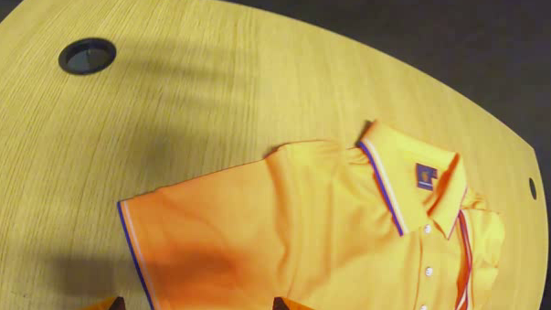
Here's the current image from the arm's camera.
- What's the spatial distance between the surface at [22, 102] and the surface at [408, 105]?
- approx. 17.9in
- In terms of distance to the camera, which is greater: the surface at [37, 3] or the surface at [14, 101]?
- the surface at [37, 3]
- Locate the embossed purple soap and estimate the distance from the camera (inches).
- I can't tell, because I don't see any embossed purple soap.
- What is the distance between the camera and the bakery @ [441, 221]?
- I can't find the bakery in this picture.
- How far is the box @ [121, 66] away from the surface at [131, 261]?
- I'd need a view that shows the box, and this one doesn't.
